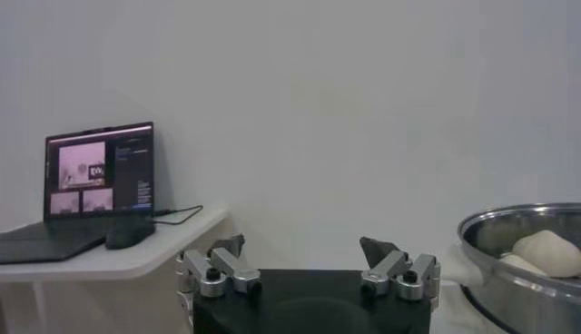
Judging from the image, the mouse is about 91 millimeters long.
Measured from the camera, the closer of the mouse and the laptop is the mouse.
